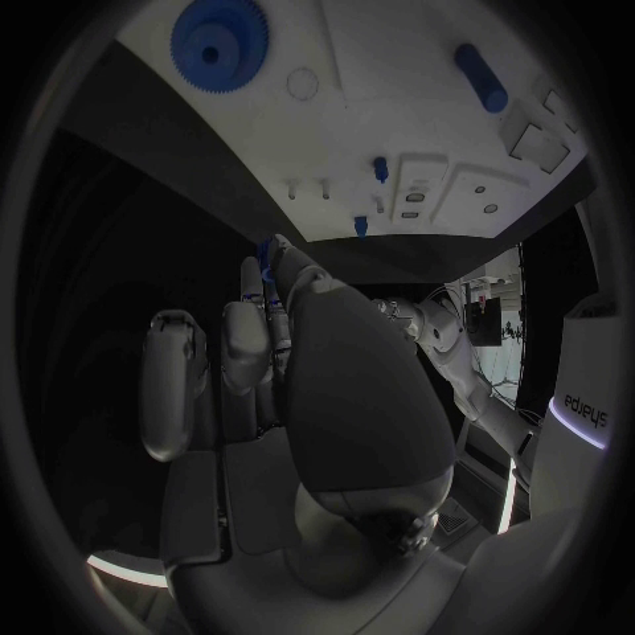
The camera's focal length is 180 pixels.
Input: In this picture, how far from the camera is pixel (422, 183)?
Output: 156 mm
Input: In this picture, how far from the camera is pixel (266, 130)?
Output: 119 mm
Input: In this picture, how far from the camera is pixel (427, 220)?
Output: 225 mm
